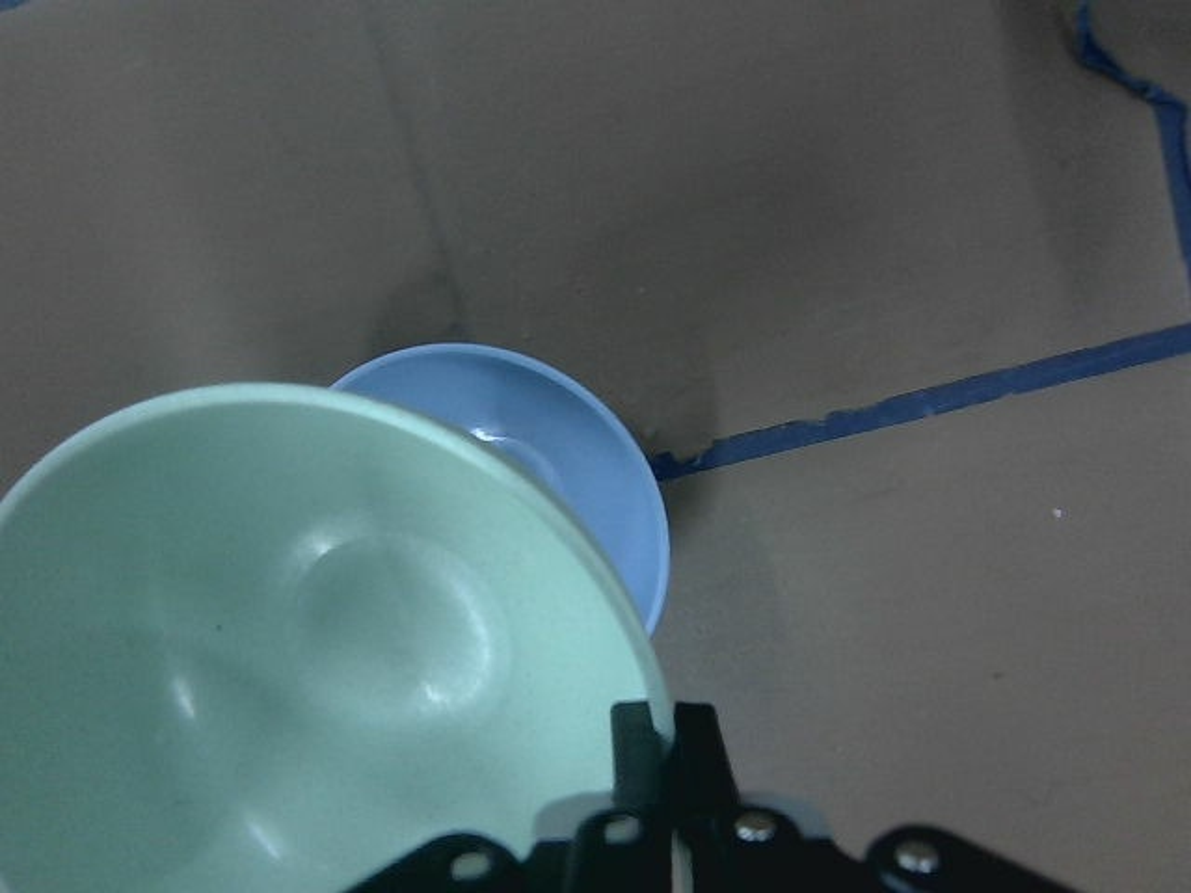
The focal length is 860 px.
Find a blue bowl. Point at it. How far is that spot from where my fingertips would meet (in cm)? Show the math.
Where the fingertips would meet: pixel (664, 760), depth ≈ 16.0 cm
Blue bowl: pixel (507, 399), depth ≈ 30.7 cm
Forward = object depth − fingertip depth = 30.7 − 16.0 = 14.7 cm
Right of the fingertips ≈ -4.5 cm
Down from the fingertips ≈ -7.6 cm
Straight-line distance = √(forward² + right² + down²) = √(14.7² + (-4.5)² + (-7.6)²) = 17.1 cm
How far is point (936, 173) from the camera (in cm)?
28.9
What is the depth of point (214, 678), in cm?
20.3
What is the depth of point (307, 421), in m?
0.171
